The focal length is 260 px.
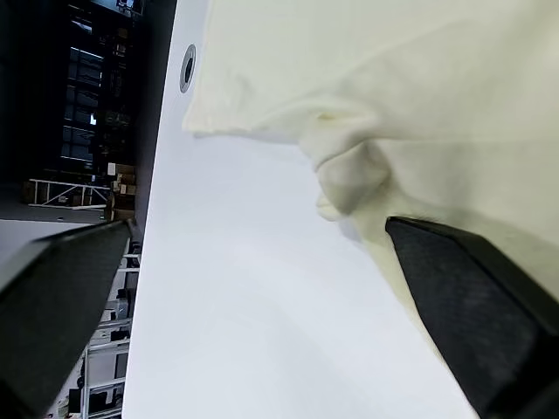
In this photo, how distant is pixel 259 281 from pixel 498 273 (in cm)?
14.2

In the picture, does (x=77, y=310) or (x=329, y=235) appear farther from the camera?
(x=329, y=235)

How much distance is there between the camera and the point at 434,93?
0.09 m

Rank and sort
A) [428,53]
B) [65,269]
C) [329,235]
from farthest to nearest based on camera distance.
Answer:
1. [329,235]
2. [428,53]
3. [65,269]

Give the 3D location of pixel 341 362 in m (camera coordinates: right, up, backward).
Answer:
(0.029, -0.065, -0.121)

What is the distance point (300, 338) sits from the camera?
0.14 meters

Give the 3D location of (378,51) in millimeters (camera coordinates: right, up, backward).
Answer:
(41, 67, -106)

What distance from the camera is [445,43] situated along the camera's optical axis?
0.282 feet

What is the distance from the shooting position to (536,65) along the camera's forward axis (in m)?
0.07

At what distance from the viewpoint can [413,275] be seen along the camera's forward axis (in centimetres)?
7.8

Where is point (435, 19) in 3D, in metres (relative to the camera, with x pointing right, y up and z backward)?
(0.054, 0.068, -0.089)

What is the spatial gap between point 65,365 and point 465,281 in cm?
9.6

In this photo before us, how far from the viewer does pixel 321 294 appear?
132 mm

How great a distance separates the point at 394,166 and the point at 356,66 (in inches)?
1.96

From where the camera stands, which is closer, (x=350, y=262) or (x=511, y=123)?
(x=511, y=123)

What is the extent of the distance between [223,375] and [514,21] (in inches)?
9.96

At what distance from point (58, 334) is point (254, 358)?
139 millimetres

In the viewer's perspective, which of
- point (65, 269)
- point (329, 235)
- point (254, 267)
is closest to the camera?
point (65, 269)

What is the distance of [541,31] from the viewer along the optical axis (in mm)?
66

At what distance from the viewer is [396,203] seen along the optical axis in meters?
0.10

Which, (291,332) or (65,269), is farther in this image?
(291,332)

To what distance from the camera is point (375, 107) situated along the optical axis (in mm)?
104
